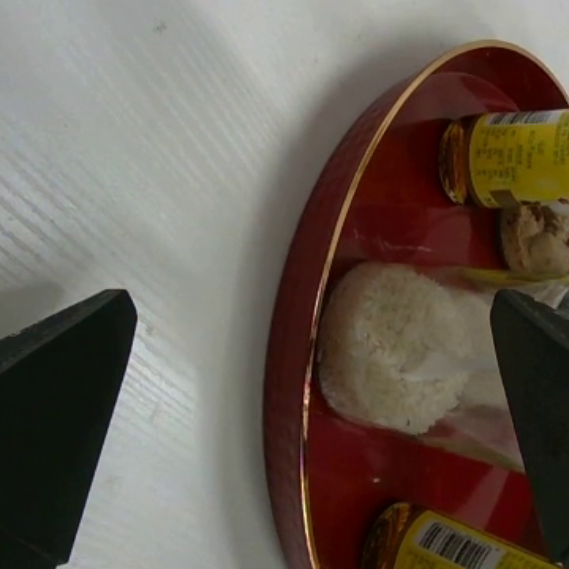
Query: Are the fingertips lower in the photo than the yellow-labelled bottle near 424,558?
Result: No.
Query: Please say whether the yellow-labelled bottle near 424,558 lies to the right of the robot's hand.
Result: Yes.
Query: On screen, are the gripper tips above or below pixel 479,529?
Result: Above.
